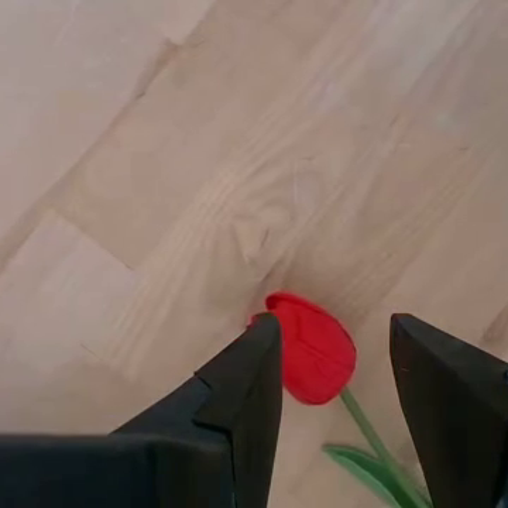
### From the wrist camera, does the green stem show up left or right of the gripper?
Right

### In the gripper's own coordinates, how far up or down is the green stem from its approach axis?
8.2 centimetres down

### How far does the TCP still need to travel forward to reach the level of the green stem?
Roughly 7.8 centimetres

